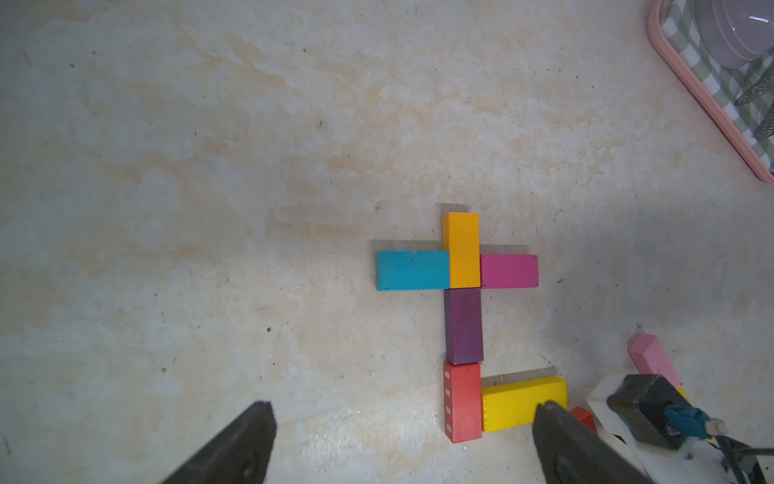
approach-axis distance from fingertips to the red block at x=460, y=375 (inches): 3.7
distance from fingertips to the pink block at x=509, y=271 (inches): 7.1
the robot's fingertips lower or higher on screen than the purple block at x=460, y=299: lower
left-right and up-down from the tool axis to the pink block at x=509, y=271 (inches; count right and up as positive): 4.0, -1.3
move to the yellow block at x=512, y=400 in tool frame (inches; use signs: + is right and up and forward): 4.0, -4.8, 3.6
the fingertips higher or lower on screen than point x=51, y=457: higher
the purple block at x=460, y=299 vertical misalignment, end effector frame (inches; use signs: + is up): -1.8
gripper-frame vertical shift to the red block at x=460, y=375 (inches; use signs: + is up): -3.7
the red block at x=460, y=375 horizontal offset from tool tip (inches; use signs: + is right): 2.1
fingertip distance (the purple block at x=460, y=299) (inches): 5.6
